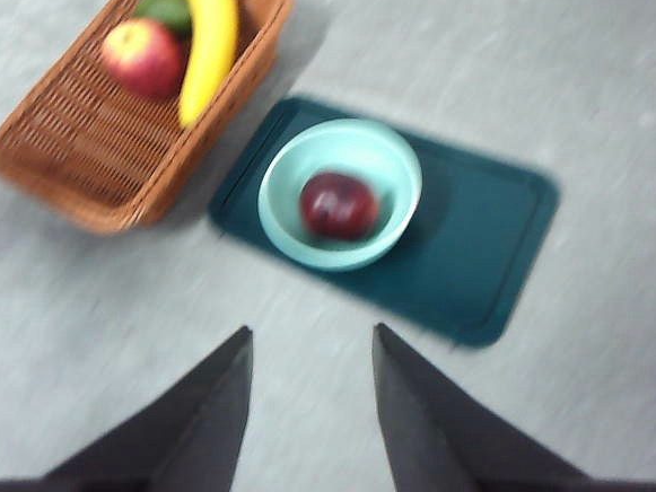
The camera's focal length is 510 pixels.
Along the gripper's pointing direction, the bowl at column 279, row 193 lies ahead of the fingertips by 28.7cm.
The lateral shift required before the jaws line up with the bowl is 2.5cm to the left.
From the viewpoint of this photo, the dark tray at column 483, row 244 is 39.9cm away.
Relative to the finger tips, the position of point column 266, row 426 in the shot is lower.
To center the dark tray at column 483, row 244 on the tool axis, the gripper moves 13.5cm to the right and 9.0cm down.
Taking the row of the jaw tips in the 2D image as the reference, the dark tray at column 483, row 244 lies above it.
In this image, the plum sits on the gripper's right.
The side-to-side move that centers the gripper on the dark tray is 13.5cm to the right.
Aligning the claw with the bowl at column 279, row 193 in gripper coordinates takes 2.5cm to the left and 5.7cm down.
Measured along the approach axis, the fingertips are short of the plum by 25.2cm.
